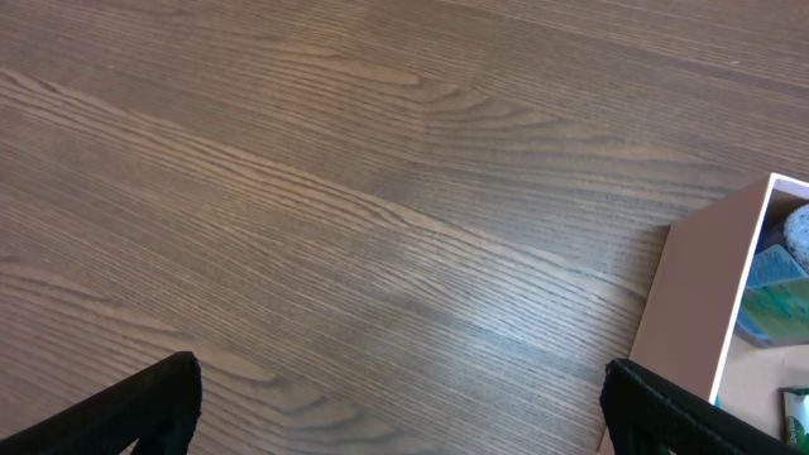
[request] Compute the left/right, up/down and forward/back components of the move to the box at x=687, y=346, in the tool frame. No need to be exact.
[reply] 0.16 meters to the right, 0.09 meters down, 0.11 meters forward
